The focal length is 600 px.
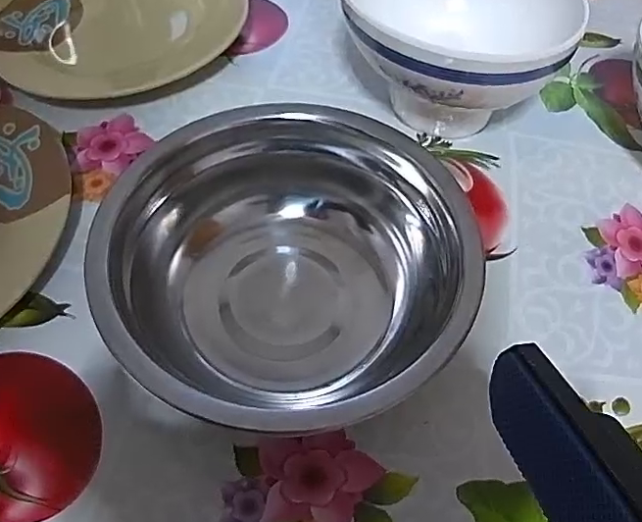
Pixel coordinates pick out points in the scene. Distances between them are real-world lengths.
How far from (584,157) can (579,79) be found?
0.064 m

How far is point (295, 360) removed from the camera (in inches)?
8.26

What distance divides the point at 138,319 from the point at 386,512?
101 mm

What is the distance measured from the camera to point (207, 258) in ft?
0.740

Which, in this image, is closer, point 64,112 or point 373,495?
point 373,495

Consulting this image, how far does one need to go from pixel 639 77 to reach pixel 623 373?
0.425ft

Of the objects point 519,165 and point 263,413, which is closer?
point 263,413

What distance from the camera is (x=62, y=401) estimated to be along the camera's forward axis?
196 mm

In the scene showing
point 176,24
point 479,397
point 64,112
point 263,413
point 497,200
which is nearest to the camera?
point 263,413

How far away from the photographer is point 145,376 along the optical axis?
0.163 meters

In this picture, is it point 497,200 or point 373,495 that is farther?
point 497,200

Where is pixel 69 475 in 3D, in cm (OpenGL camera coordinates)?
(-8.1, -7.4, -18.1)

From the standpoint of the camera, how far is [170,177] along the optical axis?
213mm

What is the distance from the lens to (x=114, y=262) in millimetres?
189

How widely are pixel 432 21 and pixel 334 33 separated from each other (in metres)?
0.067

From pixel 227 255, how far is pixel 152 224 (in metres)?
0.034

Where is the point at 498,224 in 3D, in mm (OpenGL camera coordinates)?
(76, 14, -249)

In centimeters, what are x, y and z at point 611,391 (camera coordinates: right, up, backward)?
(11.0, -5.2, -20.6)

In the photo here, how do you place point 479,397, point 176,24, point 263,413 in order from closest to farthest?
point 263,413, point 479,397, point 176,24

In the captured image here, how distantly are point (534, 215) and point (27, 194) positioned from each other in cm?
22.1

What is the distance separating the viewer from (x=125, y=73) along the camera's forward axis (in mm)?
285

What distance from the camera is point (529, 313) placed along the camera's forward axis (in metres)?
0.225

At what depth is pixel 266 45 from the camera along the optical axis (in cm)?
31.6
